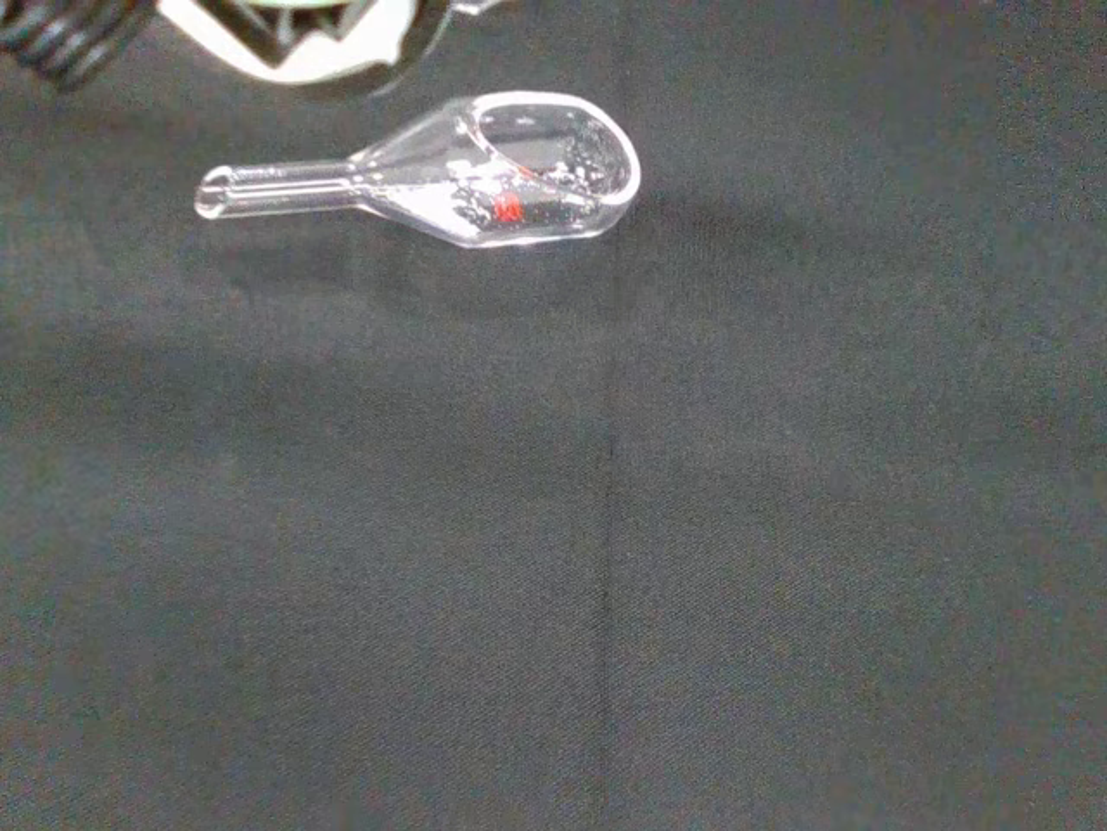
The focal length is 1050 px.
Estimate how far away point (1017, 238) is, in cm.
30.9
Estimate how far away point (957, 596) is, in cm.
25.4
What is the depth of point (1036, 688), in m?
0.25
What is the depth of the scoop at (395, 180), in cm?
25.9
